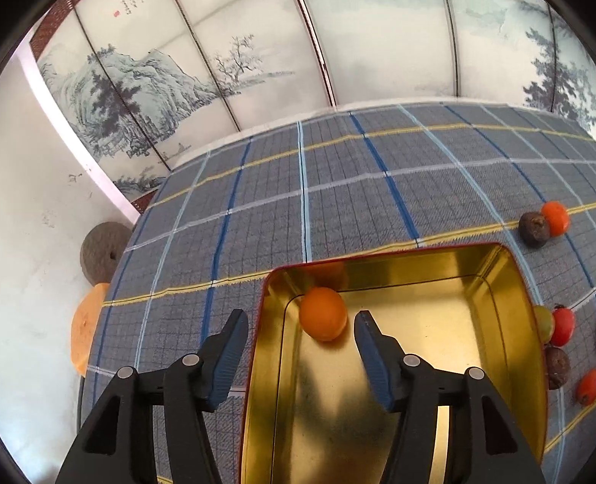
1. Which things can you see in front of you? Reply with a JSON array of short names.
["gold-coloured tin", "round orange item", "checked cloth", "small red, orange, green and dark brown round items", "painted landscape panels", "grey-brown disc", "orange rounded object", "white wall", "gripper fingers"]
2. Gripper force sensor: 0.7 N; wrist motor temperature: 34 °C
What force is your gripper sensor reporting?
0.7 N
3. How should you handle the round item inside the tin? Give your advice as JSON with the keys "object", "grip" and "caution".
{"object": "round orange item", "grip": "close both fingers gently around its sides", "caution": "it may roll, and the fingers should not hit the tin's wall"}
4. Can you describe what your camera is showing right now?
Two dark gripper fingers reach over a gold-coloured tin holding a round orange item, on a checked cloth with more small fruit-like items to the right and painted landscape panels behind.
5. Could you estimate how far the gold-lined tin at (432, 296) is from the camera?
roughly 15.5 cm
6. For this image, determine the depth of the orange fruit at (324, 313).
roughly 14.6 cm
